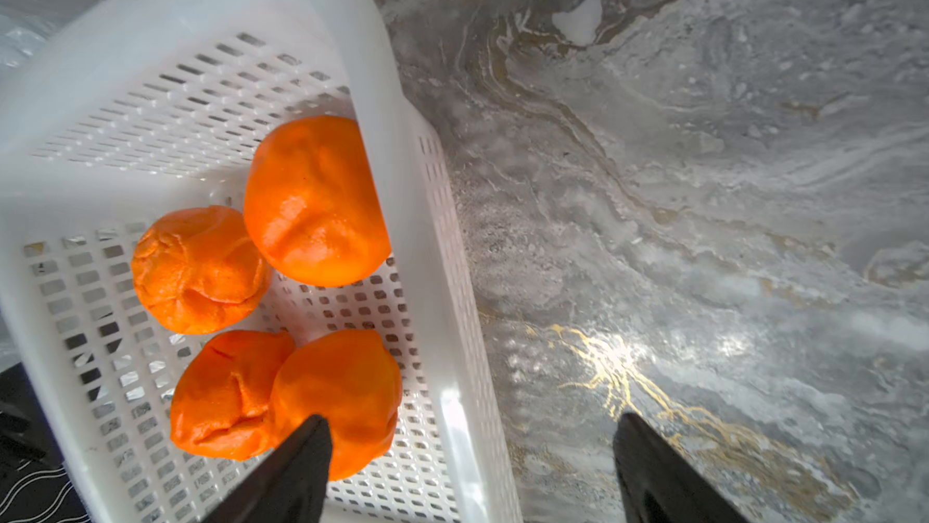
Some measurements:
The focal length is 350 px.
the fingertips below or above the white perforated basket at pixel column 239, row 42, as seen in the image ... below
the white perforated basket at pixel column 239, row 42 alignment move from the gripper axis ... left: 7.5 cm, then up: 9.0 cm
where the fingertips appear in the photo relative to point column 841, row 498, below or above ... above
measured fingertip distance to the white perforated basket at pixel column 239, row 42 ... 13.1 cm
